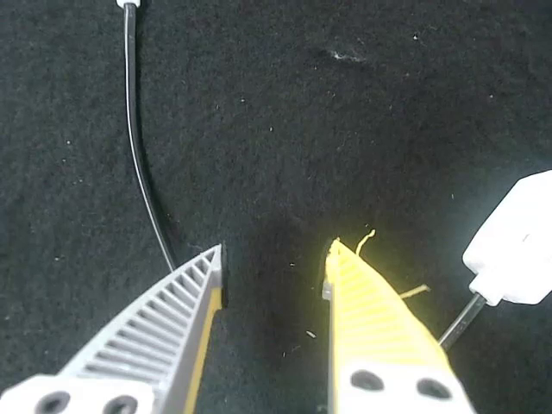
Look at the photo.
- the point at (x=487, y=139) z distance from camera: 17 cm
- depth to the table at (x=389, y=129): 17 cm
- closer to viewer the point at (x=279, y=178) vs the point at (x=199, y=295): The point at (x=199, y=295)
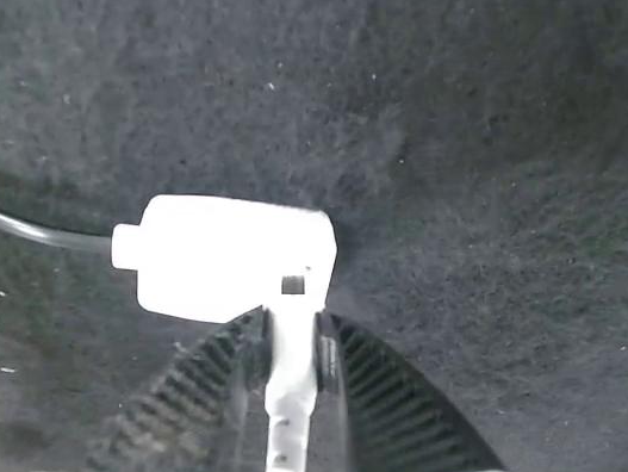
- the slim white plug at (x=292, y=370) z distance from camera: 12 cm
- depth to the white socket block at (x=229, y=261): 13 cm
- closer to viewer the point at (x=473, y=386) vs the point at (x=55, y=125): The point at (x=55, y=125)
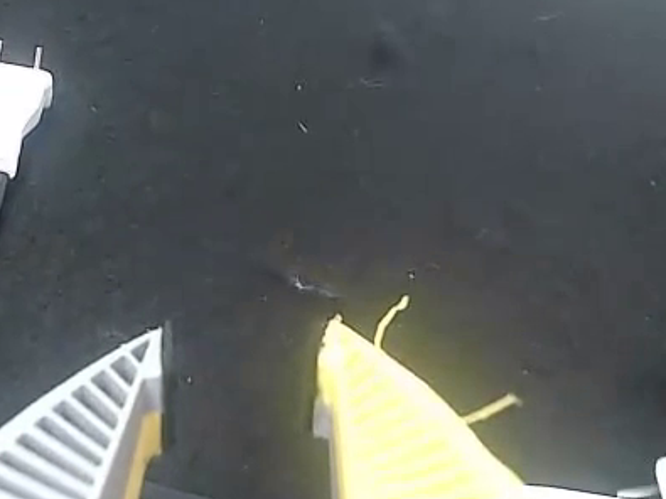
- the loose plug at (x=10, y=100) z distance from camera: 22 cm
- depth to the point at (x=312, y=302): 23 cm
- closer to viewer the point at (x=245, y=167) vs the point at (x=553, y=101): The point at (x=245, y=167)
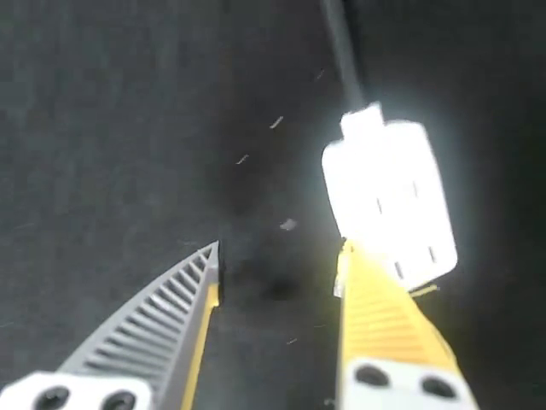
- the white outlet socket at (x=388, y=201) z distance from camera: 12 cm
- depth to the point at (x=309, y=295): 15 cm
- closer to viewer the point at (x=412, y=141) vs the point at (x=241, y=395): The point at (x=412, y=141)
